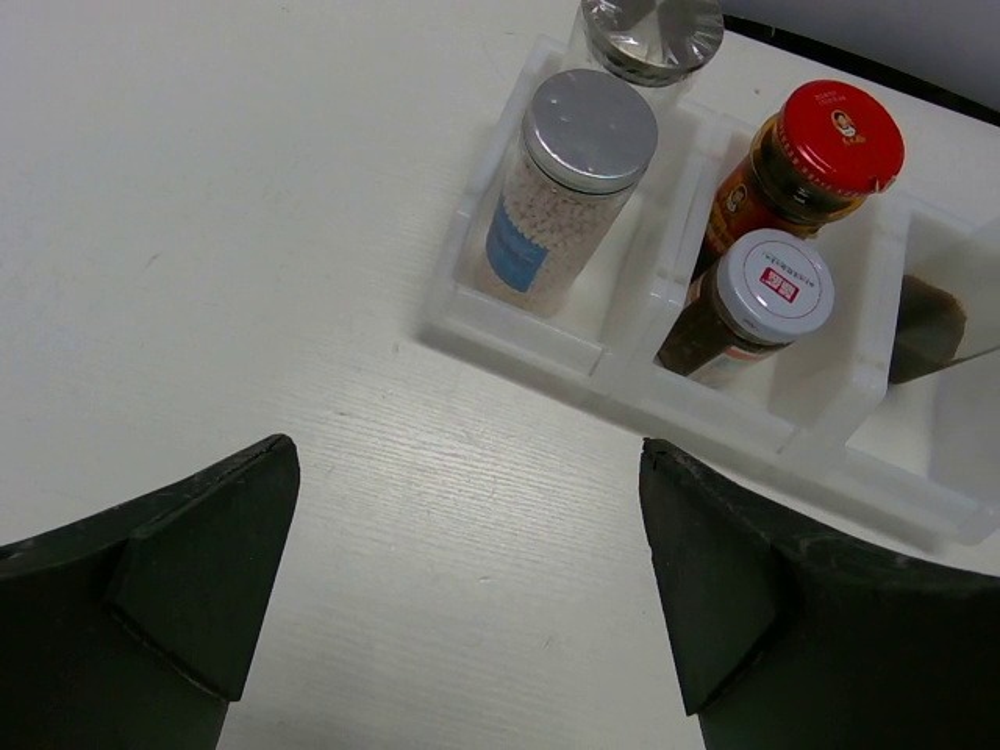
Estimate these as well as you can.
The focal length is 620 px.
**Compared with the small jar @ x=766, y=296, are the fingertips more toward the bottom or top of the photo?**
The fingertips are nearer the bottom of the photo than the small jar @ x=766, y=296.

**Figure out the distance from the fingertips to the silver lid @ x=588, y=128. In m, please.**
Around 0.168m, I'd say.

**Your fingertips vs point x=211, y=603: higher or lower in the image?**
The fingertips are higher in the image.

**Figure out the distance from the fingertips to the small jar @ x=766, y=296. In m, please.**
Around 0.223m, I'd say.

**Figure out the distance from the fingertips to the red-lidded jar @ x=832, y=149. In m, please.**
Around 0.259m, I'd say.

